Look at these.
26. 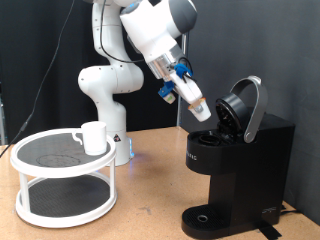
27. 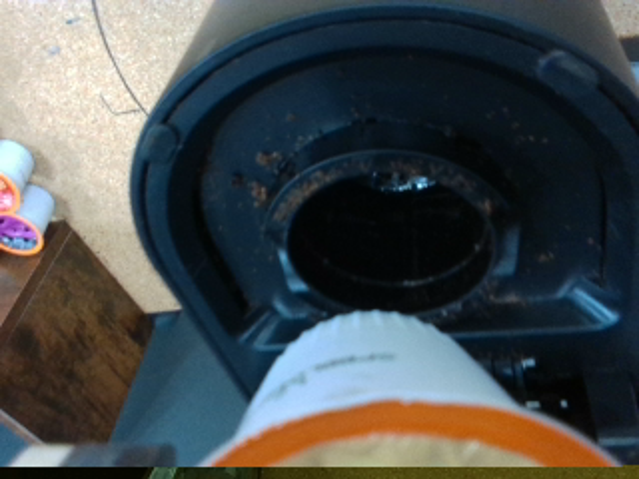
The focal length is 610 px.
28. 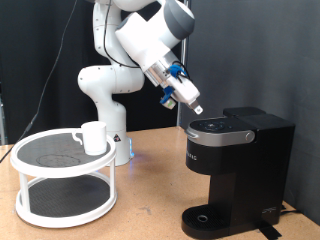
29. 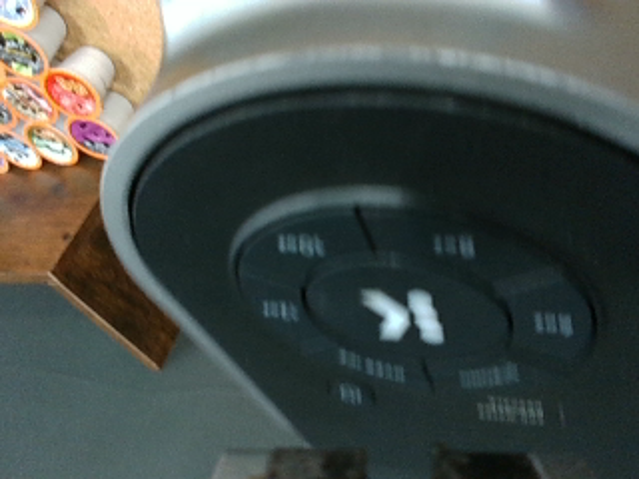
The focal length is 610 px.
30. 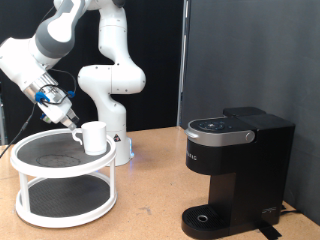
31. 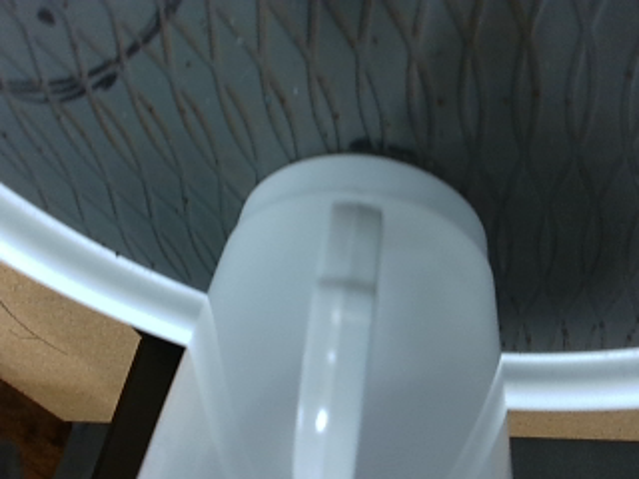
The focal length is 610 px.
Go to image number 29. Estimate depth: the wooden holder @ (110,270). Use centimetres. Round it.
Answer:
~53 centimetres.
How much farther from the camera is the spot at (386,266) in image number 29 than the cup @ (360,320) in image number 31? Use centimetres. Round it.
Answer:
3 centimetres.
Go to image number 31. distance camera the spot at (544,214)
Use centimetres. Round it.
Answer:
~14 centimetres.
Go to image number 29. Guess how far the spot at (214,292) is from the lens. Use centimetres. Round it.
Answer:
~13 centimetres.
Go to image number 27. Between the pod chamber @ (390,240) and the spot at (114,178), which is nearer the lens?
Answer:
The pod chamber @ (390,240).
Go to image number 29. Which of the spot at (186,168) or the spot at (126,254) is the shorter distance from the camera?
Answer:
The spot at (186,168).
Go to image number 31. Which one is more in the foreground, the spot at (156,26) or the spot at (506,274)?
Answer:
The spot at (156,26).
